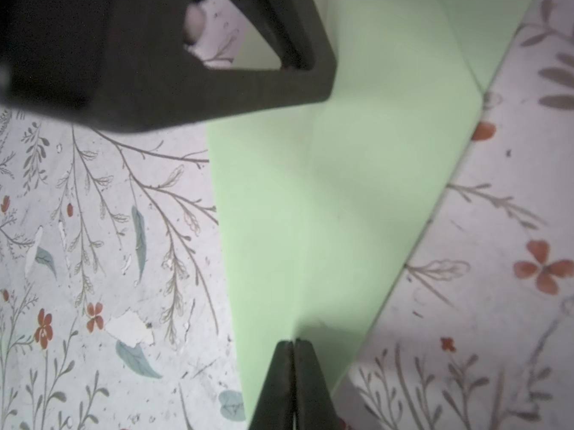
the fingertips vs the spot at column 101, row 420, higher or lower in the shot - Higher.
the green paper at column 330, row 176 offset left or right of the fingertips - Right: 1.4 cm.
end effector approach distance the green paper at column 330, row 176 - 3.2 cm.
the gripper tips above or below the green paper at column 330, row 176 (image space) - Below.
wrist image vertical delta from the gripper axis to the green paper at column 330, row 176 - Up: 4.7 cm.
